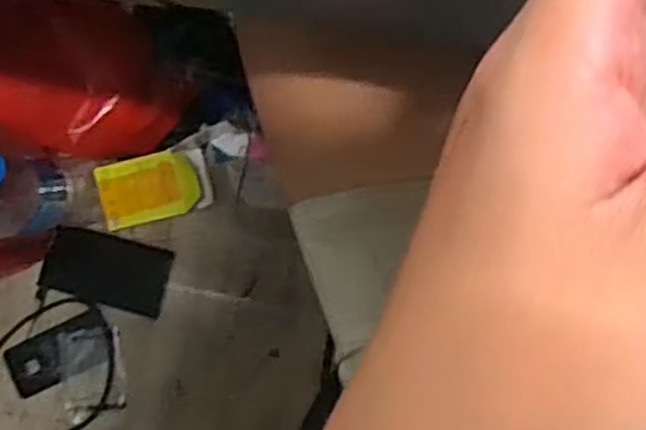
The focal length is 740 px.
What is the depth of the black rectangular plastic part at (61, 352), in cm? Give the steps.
Opposite edges: (6, 369), (106, 321)
Actual size ≈ 14.2 cm
Size in the image = √((106 − 6)² + (369 − 321)²) = 111 px
Distance from the camera = focal length × actual size / size in the image = 740 × 14.2 / 111 = 94.7 cm
